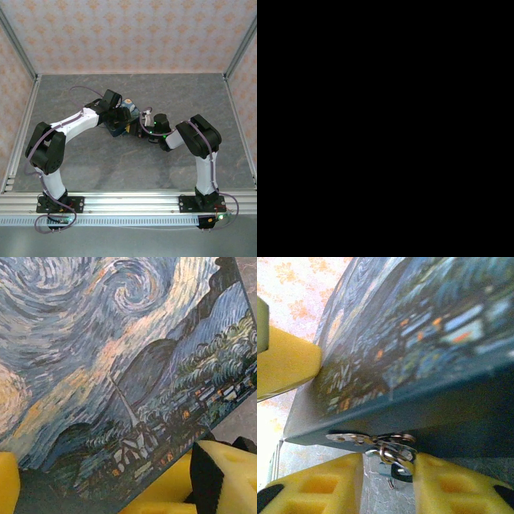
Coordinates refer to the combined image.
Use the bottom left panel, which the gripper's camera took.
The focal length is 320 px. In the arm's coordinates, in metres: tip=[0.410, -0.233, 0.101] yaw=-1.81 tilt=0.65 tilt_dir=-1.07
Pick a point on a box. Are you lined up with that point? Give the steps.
Box: pixel (54, 308)
Going straight down, the gripper lands at: (83, 444)
Gap right in the image ≈ -0.010 m
Gap up in the image ≈ 0.045 m
Image right, in the arm's axes = (cos(yaw), sin(yaw)) = (cos(-1.81), sin(-1.81)) = (-0.237, -0.972)
Image up, in the arm's axes = (-sin(yaw), cos(yaw)) = (0.972, -0.237)
Move = gap right × image right + gap up × image up = -0.010 × (-0.237, -0.972) + 0.045 × (0.972, -0.237) = (0.046, -0.001) m
Goal = tip + move = (0.410, -0.233) + (0.046, -0.001) = (0.456, -0.234) m
Length of the move = √(0.046² + (-0.001)²) = 0.046 m
Lined up (within 0.02 m)? 0.046 ≥ 0.02, so no
